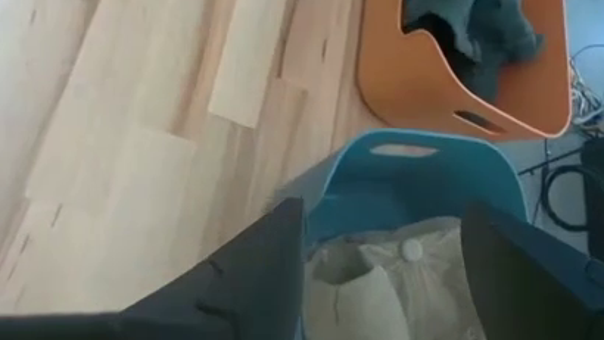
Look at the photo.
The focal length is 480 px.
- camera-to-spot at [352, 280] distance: 0.285 m
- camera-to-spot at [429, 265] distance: 0.327 m
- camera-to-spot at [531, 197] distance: 1.973 m
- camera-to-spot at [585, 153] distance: 2.222 m
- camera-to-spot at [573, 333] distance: 0.064 m
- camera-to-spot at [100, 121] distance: 0.326 m
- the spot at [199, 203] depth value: 0.351 m
